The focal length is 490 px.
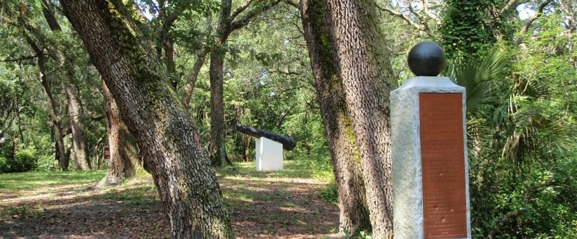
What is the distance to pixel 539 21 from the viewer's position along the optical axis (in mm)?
11289

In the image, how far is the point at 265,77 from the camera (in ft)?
93.8

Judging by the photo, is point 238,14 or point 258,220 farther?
point 238,14

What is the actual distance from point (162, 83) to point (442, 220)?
11.2 feet

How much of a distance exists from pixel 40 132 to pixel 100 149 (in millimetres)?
6840

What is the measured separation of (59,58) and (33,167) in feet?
55.3

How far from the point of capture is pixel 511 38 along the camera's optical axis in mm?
11578

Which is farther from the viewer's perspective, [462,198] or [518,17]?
[518,17]

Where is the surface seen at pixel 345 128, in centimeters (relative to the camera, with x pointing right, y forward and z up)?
(79, 676, -13)

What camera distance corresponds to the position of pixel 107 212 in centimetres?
945

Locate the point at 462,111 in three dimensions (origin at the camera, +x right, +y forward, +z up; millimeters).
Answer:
(1541, 4285, 69)

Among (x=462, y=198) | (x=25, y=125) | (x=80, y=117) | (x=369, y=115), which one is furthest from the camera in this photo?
(x=25, y=125)

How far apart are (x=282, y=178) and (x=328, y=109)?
1142cm

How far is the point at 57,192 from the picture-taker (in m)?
13.2

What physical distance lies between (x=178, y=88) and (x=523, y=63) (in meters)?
14.6

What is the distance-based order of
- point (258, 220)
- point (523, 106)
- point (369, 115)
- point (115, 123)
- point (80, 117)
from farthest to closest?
point (80, 117)
point (115, 123)
point (258, 220)
point (523, 106)
point (369, 115)

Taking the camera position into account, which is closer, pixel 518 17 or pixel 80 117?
pixel 518 17

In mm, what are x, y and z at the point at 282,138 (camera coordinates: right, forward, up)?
(-263, 22125, -844)

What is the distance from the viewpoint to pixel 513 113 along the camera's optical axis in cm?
713

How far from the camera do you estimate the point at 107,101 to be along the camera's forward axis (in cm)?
1249

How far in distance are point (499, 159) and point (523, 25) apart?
8.89m

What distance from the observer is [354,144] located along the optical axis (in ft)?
22.1

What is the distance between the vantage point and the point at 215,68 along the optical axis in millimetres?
17422
